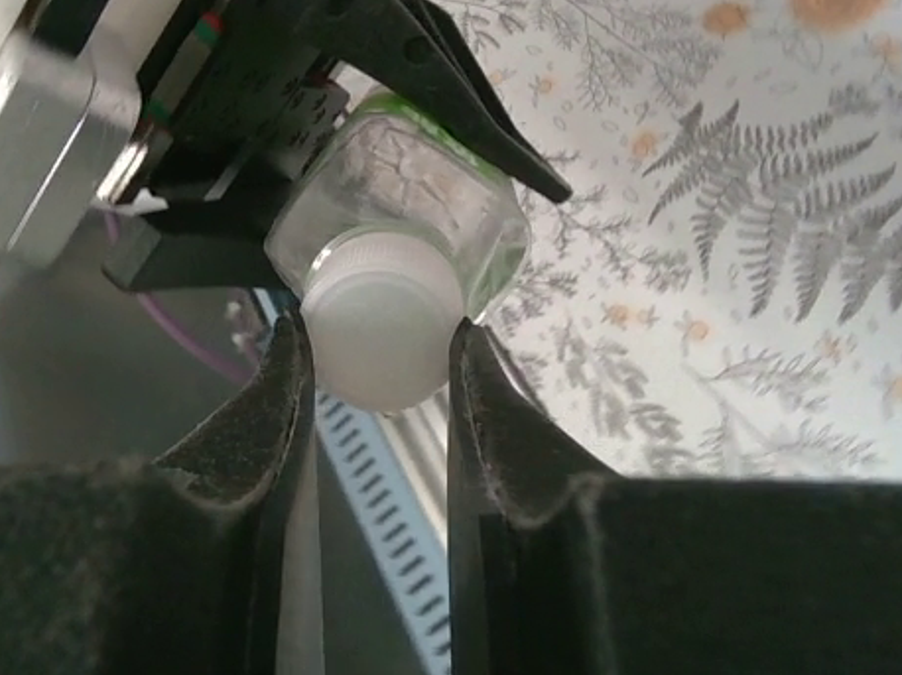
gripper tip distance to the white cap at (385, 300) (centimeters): 1.1
